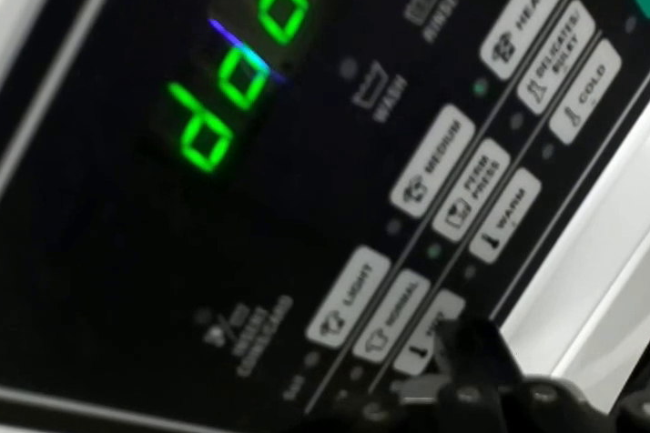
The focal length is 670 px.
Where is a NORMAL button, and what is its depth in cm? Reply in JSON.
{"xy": [392, 316], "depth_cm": 15.8}
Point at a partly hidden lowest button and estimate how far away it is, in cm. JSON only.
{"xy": [424, 347], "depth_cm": 17.0}
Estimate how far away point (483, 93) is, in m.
0.142
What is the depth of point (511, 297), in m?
0.181
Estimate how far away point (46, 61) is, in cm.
9.5
